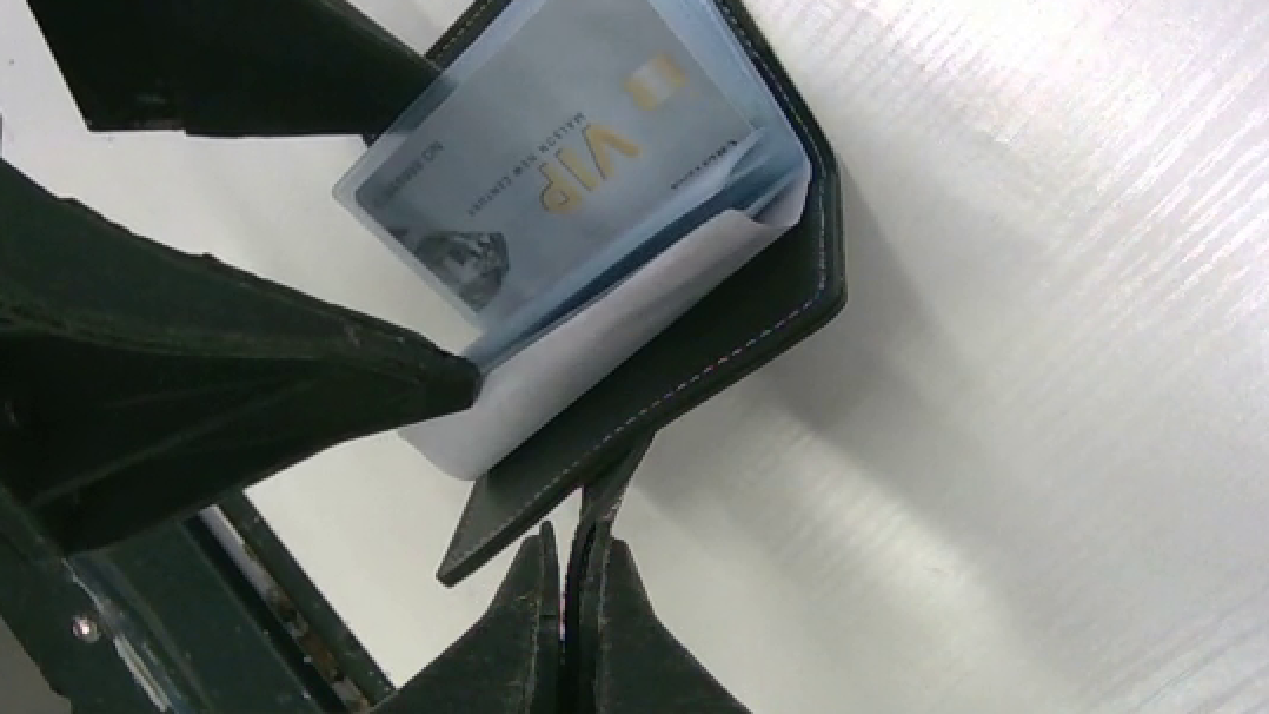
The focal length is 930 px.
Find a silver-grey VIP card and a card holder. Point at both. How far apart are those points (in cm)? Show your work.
Silver-grey VIP card: at (592, 123), depth ~ 21.1 cm
Card holder: at (785, 295), depth ~ 15.5 cm
Difference in the image plane ~ 5.9 cm
Depth difference = 21.1 - 15.5 = 5.6 cm
Distance = sqrt(difference in the image plane**2 + depth difference**2) = sqrt(5.9**2 + 5.6**2) = 8.1 cm
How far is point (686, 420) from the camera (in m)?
0.230
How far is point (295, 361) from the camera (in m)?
0.149
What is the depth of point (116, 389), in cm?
14.4
